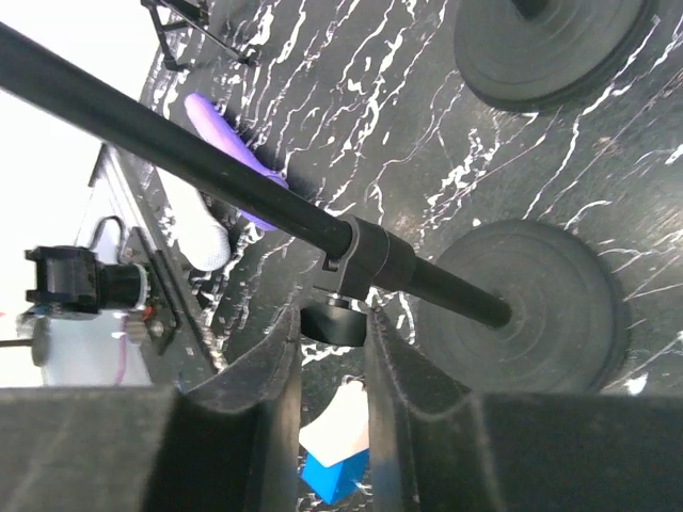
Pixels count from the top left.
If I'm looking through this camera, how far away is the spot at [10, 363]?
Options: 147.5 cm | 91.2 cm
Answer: 91.2 cm
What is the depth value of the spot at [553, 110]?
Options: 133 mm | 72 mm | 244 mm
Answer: 244 mm
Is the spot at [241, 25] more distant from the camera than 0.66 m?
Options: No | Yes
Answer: No
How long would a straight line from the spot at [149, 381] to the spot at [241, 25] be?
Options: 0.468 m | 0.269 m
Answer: 0.468 m
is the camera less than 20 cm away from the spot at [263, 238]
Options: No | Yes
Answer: No
